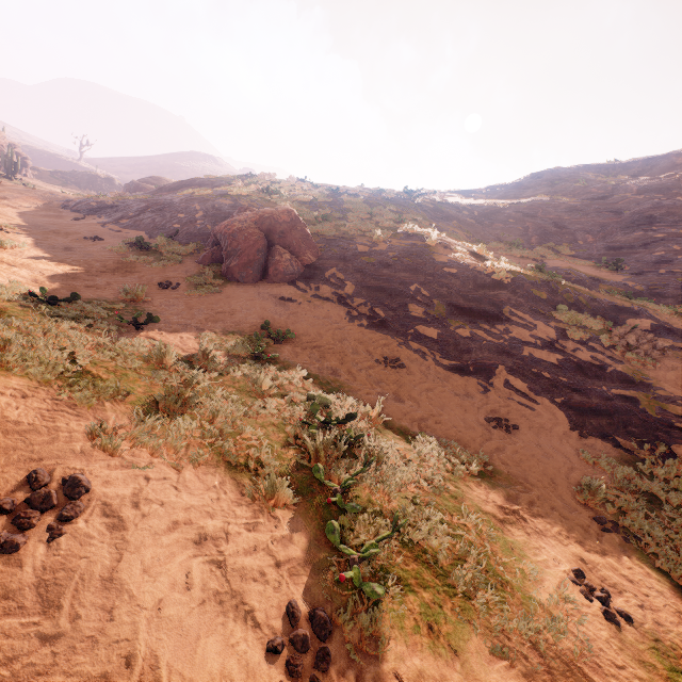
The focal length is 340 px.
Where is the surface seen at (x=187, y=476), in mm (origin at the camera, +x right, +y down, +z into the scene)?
(-1486, 1311, 3291)

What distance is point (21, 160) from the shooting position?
45.3 m

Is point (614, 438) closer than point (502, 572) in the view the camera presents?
No

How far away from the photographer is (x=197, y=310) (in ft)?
28.8

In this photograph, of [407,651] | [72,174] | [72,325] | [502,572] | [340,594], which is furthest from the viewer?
[72,174]

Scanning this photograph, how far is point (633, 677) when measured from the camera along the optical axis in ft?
8.91

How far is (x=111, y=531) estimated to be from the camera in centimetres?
251

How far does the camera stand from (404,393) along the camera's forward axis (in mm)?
7145

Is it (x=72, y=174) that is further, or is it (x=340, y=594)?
(x=72, y=174)

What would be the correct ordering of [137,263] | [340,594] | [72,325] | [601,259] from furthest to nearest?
[601,259]
[137,263]
[72,325]
[340,594]

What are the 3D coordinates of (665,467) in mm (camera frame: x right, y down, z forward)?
(6081, 2367, 6391)

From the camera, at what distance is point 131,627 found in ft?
6.55

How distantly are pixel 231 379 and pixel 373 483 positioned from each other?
9.80 feet

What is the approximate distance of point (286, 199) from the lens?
64.4 ft

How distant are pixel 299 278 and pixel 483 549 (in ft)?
32.8

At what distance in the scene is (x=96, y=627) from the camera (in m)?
1.96

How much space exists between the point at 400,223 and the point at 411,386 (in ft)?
40.9

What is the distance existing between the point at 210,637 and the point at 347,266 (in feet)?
37.9

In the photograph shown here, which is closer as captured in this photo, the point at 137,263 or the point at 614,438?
the point at 614,438

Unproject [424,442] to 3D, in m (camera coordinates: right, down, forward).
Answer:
(1.33, 1.62, 5.44)

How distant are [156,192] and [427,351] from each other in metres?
24.0

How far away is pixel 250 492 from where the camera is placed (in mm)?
3305

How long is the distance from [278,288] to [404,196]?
16.1 m
